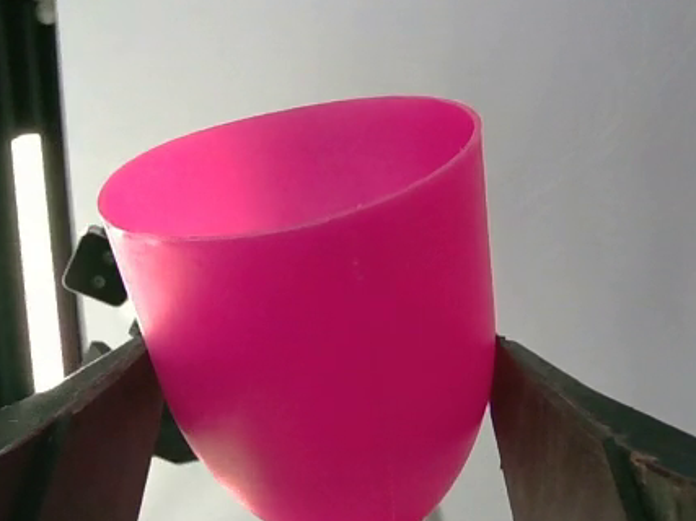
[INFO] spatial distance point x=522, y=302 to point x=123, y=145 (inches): 19
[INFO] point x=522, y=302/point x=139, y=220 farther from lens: point x=522, y=302
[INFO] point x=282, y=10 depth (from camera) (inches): 26
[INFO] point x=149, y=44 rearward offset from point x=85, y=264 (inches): 11
